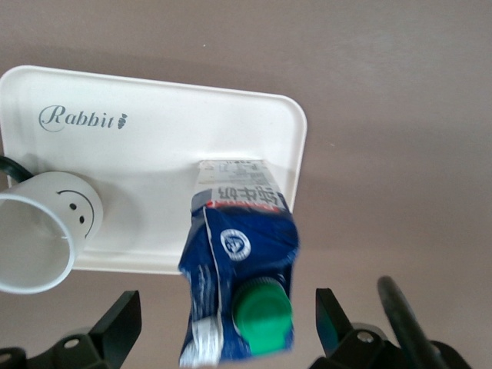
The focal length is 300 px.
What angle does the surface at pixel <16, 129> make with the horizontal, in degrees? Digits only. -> 5
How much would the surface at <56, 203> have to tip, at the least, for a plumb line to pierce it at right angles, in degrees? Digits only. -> 89
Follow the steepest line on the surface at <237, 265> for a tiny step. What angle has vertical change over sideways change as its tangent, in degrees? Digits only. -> 40
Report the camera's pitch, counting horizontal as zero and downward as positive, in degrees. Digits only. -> 71
